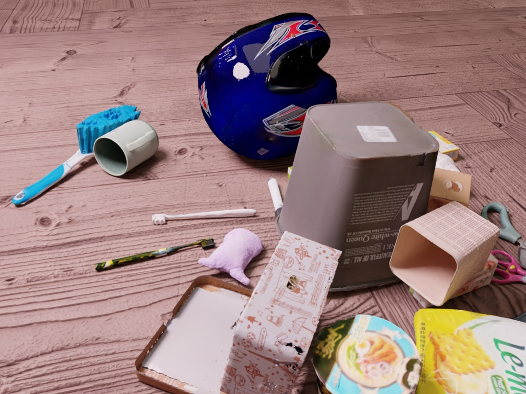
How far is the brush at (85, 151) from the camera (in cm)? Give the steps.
Opposite edges: (12, 203), (131, 105)
Physical size parallel to the image plane ≈ 30.2 cm
Size in the image = √((131 - 12)² + (203 - 105)²) = 154 px
Focal length ≈ 500 px
Distance from the camera = focal length × physical size / size in the image = 500 × 30.2 / 154 = 98.1 cm
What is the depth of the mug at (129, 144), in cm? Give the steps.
Opposite edges: (98, 163), (154, 129)
Physical size parallel to the image plane ≈ 12.8 cm
Size in the image = √((154 - 98)² + (163 - 129)²) = 66 px
Distance from the camera = focal length × physical size / size in the image = 500 × 12.8 / 66 = 97.0 cm
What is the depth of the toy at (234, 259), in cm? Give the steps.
Opposite edges: (198, 259), (250, 283)
Physical size parallel to the image plane ≈ 8.7 cm
Size in the image = √((250 - 198)² + (283 - 259)²) = 57 px
Distance from the camera = focal length × physical size / size in the image = 500 × 8.7 / 57 = 76.3 cm
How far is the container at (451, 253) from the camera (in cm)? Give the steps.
Opposite edges: (404, 283), (480, 215)
Physical size parallel to the image plane ≈ 13.6 cm
Size in the image = √((480 - 404)² + (283 - 215)²) = 102 px
Distance from the camera = focal length × physical size / size in the image = 500 × 13.6 / 102 = 66.7 cm
